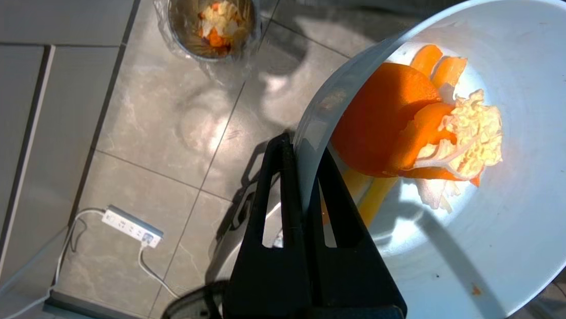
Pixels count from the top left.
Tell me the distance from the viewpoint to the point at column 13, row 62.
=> Roughly 50.1 cm
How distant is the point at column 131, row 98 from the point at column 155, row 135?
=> Roughly 13.8 cm
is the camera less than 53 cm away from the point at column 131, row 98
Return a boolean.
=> False
